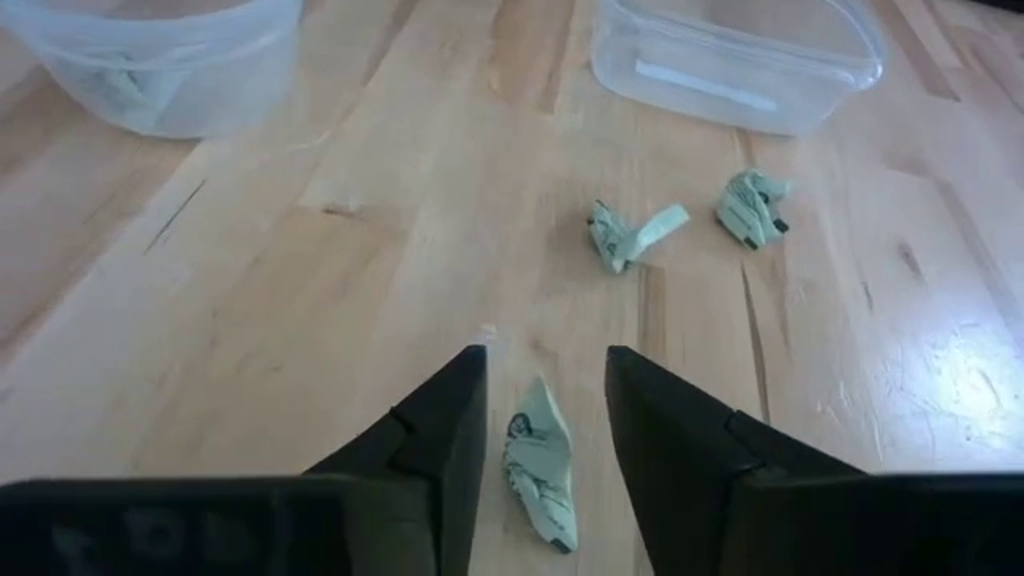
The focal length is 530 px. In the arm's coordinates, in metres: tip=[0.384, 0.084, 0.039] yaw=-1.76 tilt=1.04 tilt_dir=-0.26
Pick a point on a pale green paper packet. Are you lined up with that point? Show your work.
Pale green paper packet: at (538, 445)
Spot straight below the gripper: (526, 448)
Offset right in the image ≈ 0.003 m
Offset up in the image ≈ 0.001 m
Image right, in the arm's axes = (cos(yaw), sin(yaw)) = (cos(-1.76), sin(-1.76)) = (-0.188, -0.982)
Image up, in the arm's axes = (-sin(yaw), cos(yaw)) = (0.982, -0.188)
Move = offset right × image right + offset up × image up = 0.003 × (-0.188, -0.982) + 0.001 × (0.982, -0.188) = (0.000, -0.003) m
Target = tip + move = (0.384, 0.084) + (0.000, -0.003) = (0.384, 0.081) m
Length of the move = √(0.000² + (-0.003)²) = 0.003 m
Lined up (within 0.02 m)? 0.003 < 0.02, so yes
